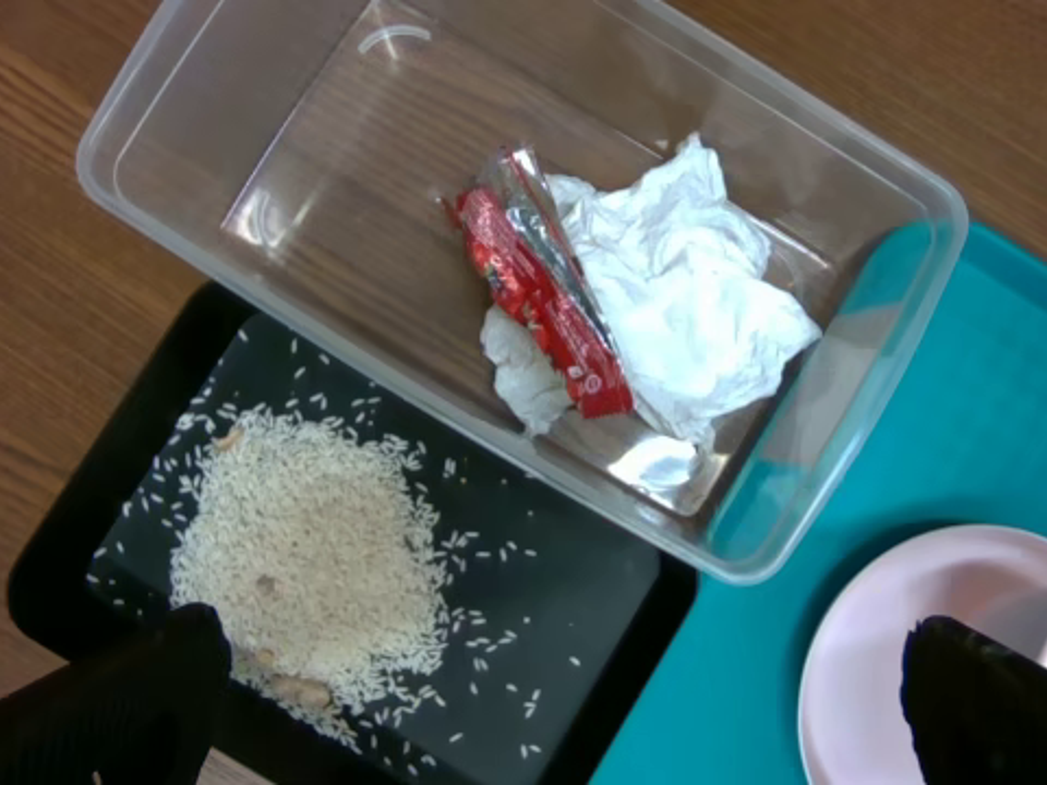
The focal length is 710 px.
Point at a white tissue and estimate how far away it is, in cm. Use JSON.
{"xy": [709, 328], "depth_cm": 34.8}
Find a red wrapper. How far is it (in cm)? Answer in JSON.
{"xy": [502, 210], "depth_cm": 32.3}
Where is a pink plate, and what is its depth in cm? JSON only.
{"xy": [956, 568], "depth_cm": 36.4}
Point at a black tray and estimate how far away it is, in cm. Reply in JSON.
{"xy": [603, 592], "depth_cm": 36.3}
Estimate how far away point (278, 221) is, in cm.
36.6
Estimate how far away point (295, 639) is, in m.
0.35
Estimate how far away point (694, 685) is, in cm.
36.2
